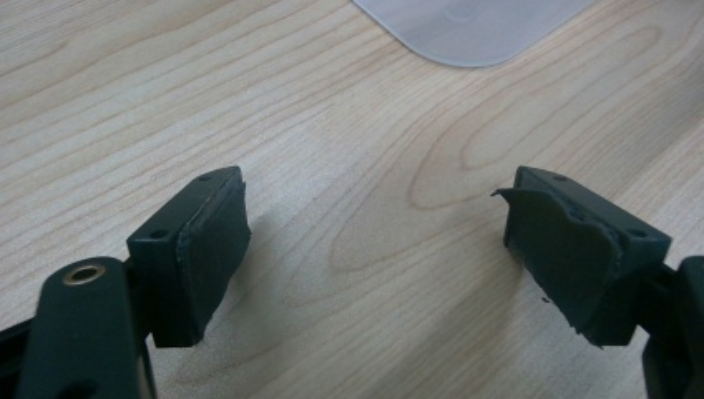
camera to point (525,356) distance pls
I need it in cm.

9.5cm

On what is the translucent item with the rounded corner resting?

The wood-grain surface

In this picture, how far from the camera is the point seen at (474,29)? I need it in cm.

14.2cm

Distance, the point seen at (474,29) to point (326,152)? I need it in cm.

8.0cm

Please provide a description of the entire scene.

The view looks down on a light wooden surface with a visible grain pattern. Two dark gripper fingers with worn, ragged pads extend inward from the left and right sides, and the space between them is empty. Part of a translucent, pale item with a rounded corner is visible at the top edge.

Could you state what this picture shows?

The picture shows the two open, dark fingers of a gripper above a pale wood-grain surface, with part of a translucent object at the top.

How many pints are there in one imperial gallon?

Eight pints

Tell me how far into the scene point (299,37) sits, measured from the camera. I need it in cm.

13.9cm

